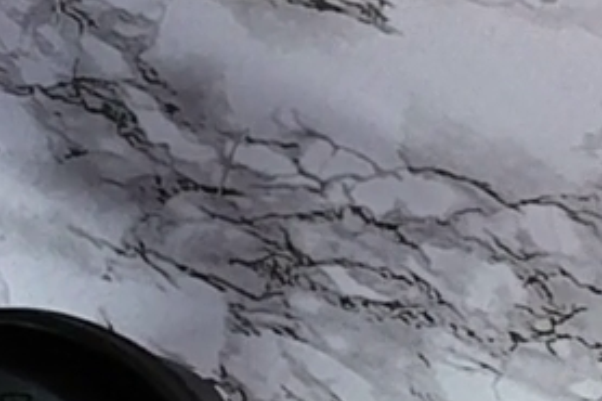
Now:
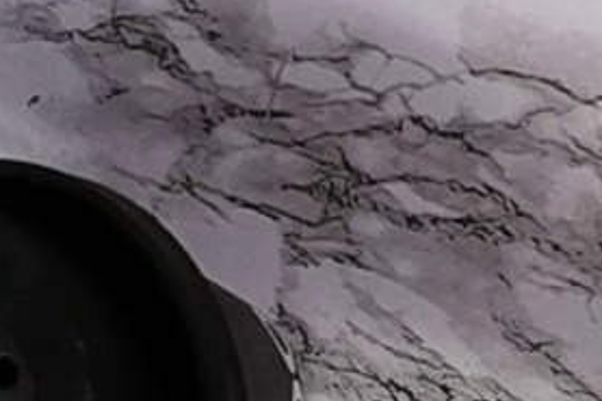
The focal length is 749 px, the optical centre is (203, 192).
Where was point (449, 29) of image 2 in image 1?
[392, 126]
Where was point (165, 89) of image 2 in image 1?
[123, 157]
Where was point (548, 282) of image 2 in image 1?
[462, 363]
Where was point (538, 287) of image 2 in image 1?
[452, 367]
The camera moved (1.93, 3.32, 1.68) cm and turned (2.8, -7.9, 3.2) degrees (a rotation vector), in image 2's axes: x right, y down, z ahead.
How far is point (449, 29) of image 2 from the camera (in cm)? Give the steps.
In image 1: (392, 126)
Lens distortion: too large to triangulate
Estimated depth ≈ 20.6 cm
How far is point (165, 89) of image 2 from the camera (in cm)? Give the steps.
In image 1: (123, 157)
Lens distortion: small
With the camera's turn undone = (123, 157) rotated by (-2.8, 7.9, -3.2) degrees = (226, 195)
Parallax in y = 195 - 89 = 106 px
Pixels from centre = 195 - 192 = 3 px
Depth = (focal length × move down - pixels from centre × move ahead) / parallax = (749 × 3.32 - 3 × 1.68) / 106 = (2486.68 - 5.04) / 106 = 2481.64 / 106 = 23.4 cm
